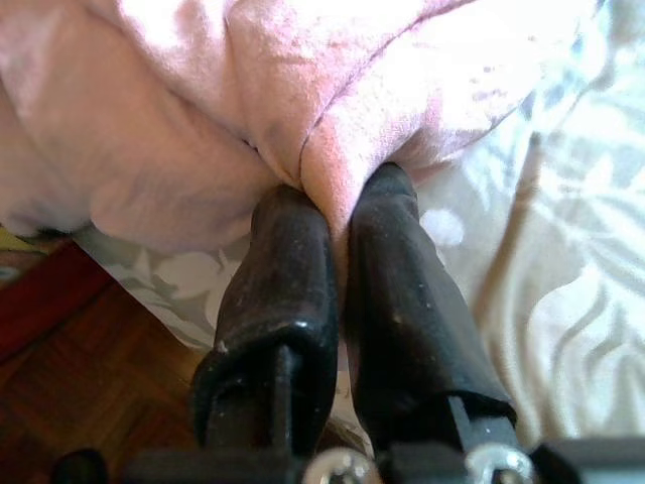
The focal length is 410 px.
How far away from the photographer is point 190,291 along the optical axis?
18.7cm

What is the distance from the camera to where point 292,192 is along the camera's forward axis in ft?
0.237

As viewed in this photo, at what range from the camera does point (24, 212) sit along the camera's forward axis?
0.174 m

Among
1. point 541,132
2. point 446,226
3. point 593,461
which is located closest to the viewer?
point 593,461

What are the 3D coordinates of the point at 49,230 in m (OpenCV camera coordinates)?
(-0.130, -0.003, 0.193)

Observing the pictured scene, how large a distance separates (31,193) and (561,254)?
0.243 meters

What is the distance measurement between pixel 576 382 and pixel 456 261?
77mm

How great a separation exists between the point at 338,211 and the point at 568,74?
0.230 m

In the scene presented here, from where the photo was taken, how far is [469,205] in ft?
0.609

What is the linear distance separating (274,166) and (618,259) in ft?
0.652

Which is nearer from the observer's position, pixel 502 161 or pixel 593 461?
pixel 593 461

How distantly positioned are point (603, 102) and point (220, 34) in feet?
0.765

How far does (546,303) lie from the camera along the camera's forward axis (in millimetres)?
190

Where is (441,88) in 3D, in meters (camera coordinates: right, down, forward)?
(0.028, -0.034, 0.089)

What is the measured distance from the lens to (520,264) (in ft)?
0.639

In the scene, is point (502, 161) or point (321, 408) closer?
point (321, 408)

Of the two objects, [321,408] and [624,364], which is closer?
[321,408]

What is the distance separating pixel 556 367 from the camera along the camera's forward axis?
0.184 metres

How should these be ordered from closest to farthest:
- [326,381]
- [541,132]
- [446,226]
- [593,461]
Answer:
[593,461] → [326,381] → [446,226] → [541,132]

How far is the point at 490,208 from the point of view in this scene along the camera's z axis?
19.9 cm

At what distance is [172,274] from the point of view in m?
0.188

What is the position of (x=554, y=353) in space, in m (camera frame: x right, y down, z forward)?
(0.110, 0.054, 0.185)

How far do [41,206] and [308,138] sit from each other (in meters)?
0.155
